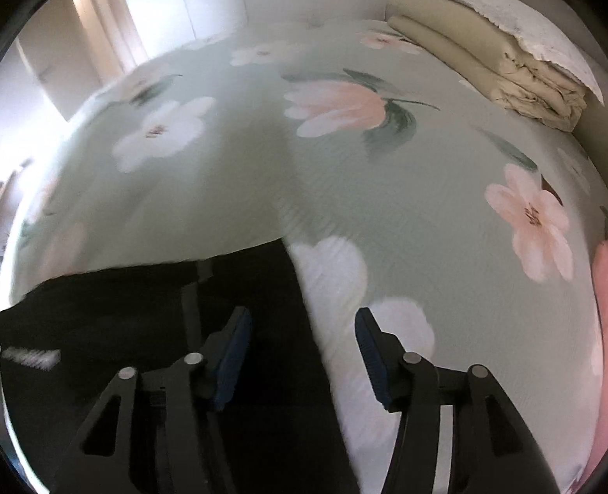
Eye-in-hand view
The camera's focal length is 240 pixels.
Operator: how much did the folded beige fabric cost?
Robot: can't tell from a photo
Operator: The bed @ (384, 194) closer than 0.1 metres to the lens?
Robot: no
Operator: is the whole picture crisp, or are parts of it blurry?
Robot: parts are blurry, especially on the left
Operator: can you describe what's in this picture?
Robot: a gripper's two dark fingers reach over a pale grey-green floral bedspread with a black cloth lying on it and folded beige fabric at the back.
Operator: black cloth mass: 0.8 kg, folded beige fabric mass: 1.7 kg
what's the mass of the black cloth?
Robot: the black cloth's mass is given as 0.8 kg.
